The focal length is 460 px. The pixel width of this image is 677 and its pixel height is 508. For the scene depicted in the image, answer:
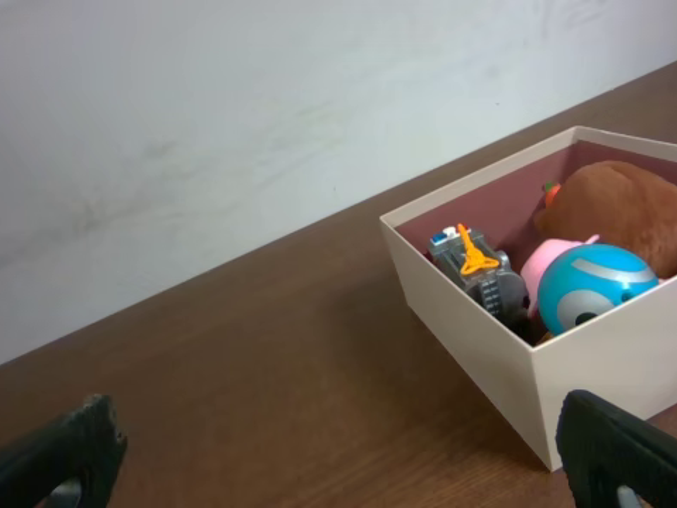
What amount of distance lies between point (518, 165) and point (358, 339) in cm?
20.0

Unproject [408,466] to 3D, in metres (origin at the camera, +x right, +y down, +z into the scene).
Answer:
(0.042, 0.129, 0.276)

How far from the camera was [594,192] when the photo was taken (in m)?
0.311

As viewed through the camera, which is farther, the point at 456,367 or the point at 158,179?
the point at 158,179

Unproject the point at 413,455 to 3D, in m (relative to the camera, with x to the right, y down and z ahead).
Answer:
(0.047, 0.124, 0.282)

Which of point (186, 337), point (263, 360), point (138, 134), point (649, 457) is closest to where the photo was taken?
point (649, 457)

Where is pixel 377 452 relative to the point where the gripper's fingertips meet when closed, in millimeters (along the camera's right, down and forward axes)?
(25, 93, 198)

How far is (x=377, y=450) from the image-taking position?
294 mm

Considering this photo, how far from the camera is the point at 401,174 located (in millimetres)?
656

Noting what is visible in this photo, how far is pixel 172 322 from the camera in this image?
1.766ft

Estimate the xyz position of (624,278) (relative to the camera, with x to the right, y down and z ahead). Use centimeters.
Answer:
(14.8, 1.3, 23.3)

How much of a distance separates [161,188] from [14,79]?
18.5 centimetres

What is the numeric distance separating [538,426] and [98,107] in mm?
542

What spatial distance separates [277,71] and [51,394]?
44.9cm

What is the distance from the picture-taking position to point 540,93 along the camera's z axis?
2.180ft

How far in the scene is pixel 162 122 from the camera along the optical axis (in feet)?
1.800

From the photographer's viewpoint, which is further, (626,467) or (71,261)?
(71,261)

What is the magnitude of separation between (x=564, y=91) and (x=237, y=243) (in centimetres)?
52.8

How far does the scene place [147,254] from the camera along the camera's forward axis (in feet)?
1.985

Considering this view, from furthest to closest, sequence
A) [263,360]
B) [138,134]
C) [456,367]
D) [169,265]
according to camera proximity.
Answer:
[169,265] → [138,134] → [263,360] → [456,367]

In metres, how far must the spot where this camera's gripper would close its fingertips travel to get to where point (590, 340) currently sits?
0.156

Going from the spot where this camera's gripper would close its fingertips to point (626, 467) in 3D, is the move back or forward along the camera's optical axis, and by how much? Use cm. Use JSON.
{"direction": "back", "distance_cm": 2.3}

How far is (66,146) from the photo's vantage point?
53.1 centimetres

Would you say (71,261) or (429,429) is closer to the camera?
(429,429)

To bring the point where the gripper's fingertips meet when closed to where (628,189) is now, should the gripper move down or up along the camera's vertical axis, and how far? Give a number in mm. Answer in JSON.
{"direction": "up", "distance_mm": 77}

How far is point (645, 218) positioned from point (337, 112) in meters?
0.400

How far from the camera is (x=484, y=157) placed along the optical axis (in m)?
0.640
